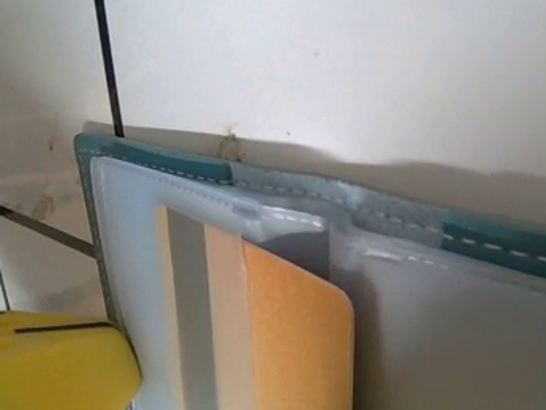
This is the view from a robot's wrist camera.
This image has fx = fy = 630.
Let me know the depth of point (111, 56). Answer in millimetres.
around 131 millimetres
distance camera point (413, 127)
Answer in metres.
around 0.080 metres
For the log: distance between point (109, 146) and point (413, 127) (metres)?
around 0.078 metres
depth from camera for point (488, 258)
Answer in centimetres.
around 7.0 centimetres
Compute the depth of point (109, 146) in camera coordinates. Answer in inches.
around 5.4 inches
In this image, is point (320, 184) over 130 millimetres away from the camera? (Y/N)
N
